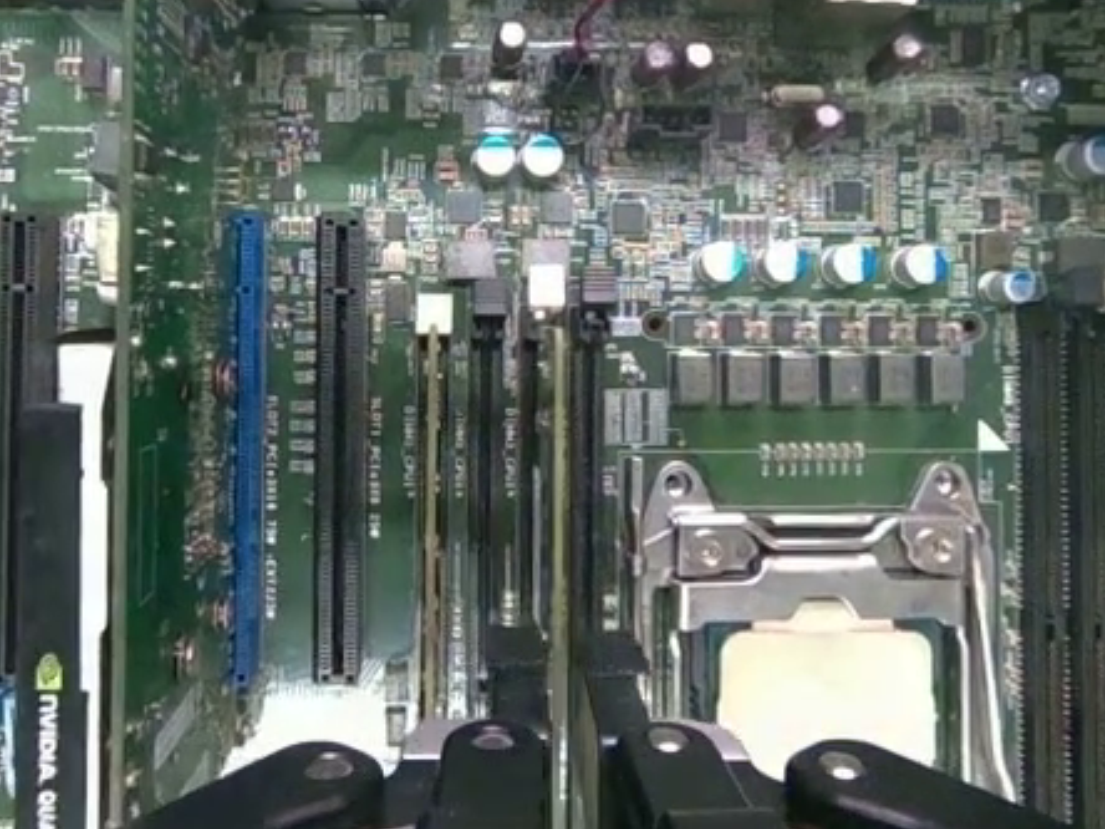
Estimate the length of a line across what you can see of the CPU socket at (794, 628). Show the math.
Actual span ~ 7.3 cm
Edge pixels: (638, 628), (994, 628)
Span in pixels = 994 - 638 = 356 px
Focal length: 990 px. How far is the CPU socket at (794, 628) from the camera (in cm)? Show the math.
Depth = focal length * actual span / span in pixels = 990 * 7.3 / 356 = 20.3 cm
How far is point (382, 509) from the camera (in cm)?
19.7
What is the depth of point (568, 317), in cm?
19.6
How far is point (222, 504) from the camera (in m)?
0.18
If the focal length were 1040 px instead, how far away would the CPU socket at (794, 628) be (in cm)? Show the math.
Depth = focal length * actual span / span in pixels = 1040 * 7.3 / 356 = 21.3 cm
